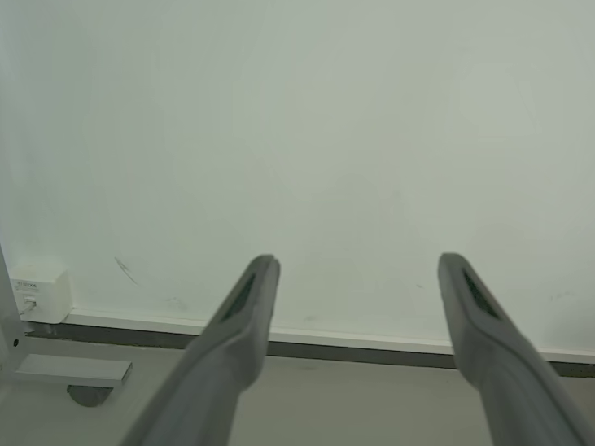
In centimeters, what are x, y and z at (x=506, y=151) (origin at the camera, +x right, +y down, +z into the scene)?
(33.9, -11.6, 60.8)

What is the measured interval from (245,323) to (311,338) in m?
0.727

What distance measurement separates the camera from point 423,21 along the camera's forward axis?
1.783 ft

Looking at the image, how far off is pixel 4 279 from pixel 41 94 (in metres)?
0.275

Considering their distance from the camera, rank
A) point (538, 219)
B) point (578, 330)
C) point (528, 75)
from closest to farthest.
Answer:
1. point (528, 75)
2. point (538, 219)
3. point (578, 330)

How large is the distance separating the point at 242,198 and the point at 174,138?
0.449 ft

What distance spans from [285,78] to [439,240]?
0.375m

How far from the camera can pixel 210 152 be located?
0.645 meters

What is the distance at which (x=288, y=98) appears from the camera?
23.71 inches

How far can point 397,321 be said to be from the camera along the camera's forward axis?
0.764m

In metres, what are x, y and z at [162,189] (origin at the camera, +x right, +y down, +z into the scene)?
(-0.216, -0.054, 0.676)

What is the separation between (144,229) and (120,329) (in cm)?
22.0

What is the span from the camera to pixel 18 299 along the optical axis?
0.725 m

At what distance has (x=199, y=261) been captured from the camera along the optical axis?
2.390ft

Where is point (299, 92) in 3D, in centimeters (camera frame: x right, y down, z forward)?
(0.5, -19.3, 59.7)

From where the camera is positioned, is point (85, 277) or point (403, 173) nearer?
point (403, 173)

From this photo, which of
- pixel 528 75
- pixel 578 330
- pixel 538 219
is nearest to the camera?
pixel 528 75

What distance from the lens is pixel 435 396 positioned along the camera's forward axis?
0.739 meters

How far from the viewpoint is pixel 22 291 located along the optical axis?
716 millimetres

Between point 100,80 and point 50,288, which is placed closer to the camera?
point 100,80

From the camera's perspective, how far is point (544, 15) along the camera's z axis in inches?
20.62

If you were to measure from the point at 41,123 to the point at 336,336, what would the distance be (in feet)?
2.012

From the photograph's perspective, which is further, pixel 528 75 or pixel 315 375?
pixel 315 375
